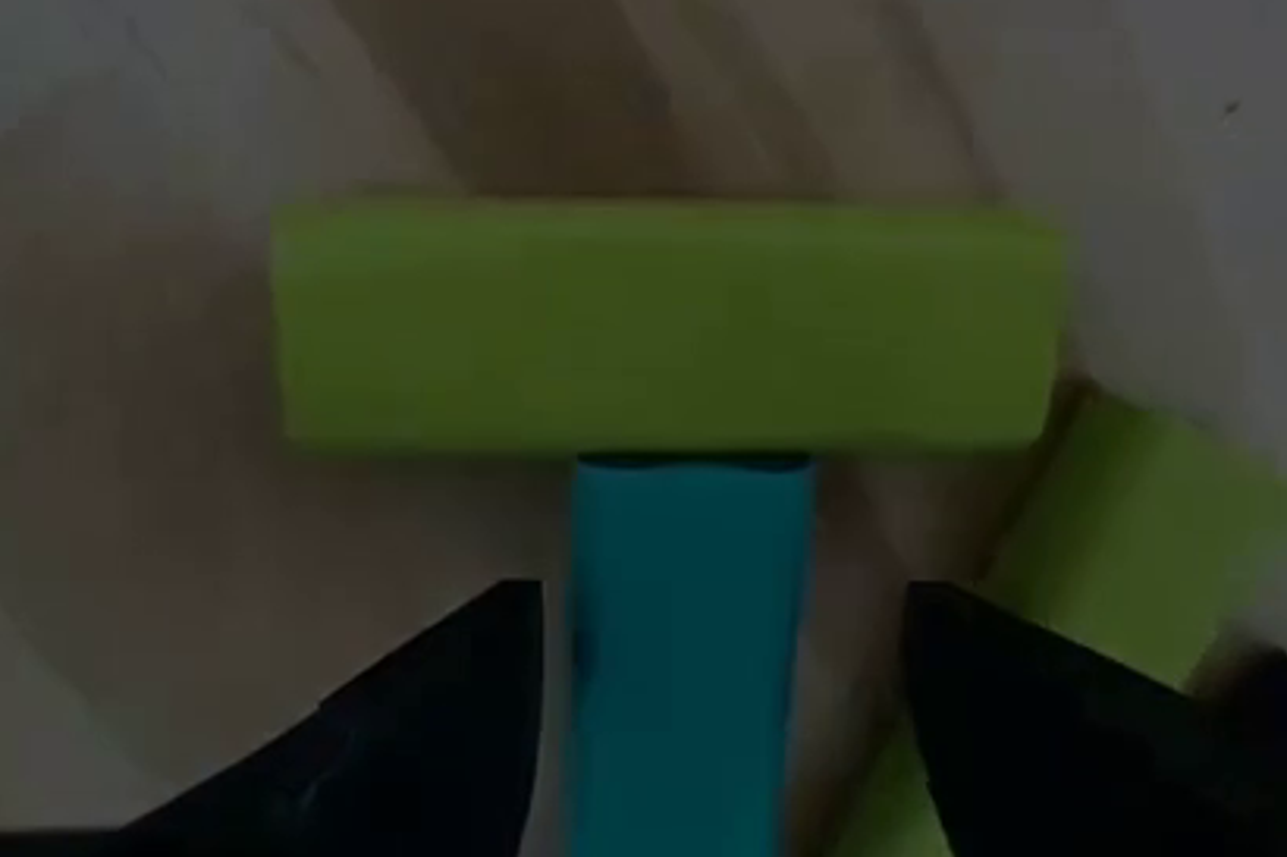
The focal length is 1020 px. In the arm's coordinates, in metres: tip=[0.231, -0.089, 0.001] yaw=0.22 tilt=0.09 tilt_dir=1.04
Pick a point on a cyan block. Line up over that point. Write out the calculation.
Cyan block: pixel (689, 701)
Spot straight below the gripper: (726, 624)
Gap right in the image ≈ -0.004 m
Gap up in the image ≈ -0.008 m
Image right, in the arm's axes = (cos(yaw), sin(yaw)) = (cos(0.22), sin(0.22)) = (0.976, 0.218)
Image up, in the arm's axes = (-sin(yaw), cos(yaw)) = (-0.218, 0.976)
Move = gap right × image right + gap up × image up = -0.004 × (0.976, 0.218) + (-0.008) × (-0.218, 0.976) = (-0.002, -0.009) m
Goal = tip + move = (0.231, -0.089) + (-0.002, -0.009) = (0.229, -0.098) m
Length of the move = √((-0.002)² + (-0.009)²) = 0.009 m
Lined up before moving (within 0.02 m)? 0.009 < 0.02, so yes
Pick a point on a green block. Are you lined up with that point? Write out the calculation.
Green block: pixel (670, 328)
Spot straight below the gripper: (726, 624)
Gap right in the image ≈ -0.007 m
Gap up in the image ≈ 0.032 m
Image right, in the arm's axes = (cos(yaw), sin(yaw)) = (cos(0.22), sin(0.22)) = (0.976, 0.218)
Image up, in the arm's axes = (-sin(yaw), cos(yaw)) = (-0.218, 0.976)
Move = gap right × image right + gap up × image up = -0.007 × (0.976, 0.218) + 0.032 × (-0.218, 0.976) = (-0.014, 0.030) m
Goal = tip + move = (0.231, -0.089) + (-0.014, 0.030) = (0.217, -0.059) m
Length of the move = √((-0.014)² + 0.030²) = 0.033 m
Lined up (within 0.02 m)? 0.033 ≥ 0.02, so no
